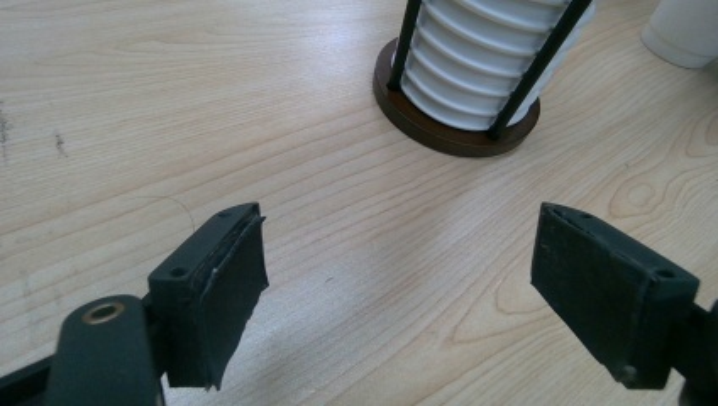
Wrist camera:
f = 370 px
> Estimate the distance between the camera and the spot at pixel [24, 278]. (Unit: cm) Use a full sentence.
Along the camera's viewing axis, the spot at pixel [24, 278] is 14.2 centimeters out.
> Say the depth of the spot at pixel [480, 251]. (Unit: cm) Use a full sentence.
In camera coordinates, the spot at pixel [480, 251] has a depth of 18.1 centimeters.
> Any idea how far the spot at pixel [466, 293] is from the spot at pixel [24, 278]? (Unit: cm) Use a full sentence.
The segment joining the spot at pixel [466, 293] and the spot at pixel [24, 278] has a length of 18.2 centimeters.
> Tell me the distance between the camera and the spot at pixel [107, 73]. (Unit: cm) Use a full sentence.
From where the picture was taken, the spot at pixel [107, 73] is about 20.5 centimeters away.
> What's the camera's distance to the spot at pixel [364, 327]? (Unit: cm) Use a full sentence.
The distance from the camera to the spot at pixel [364, 327] is 15.3 centimeters.
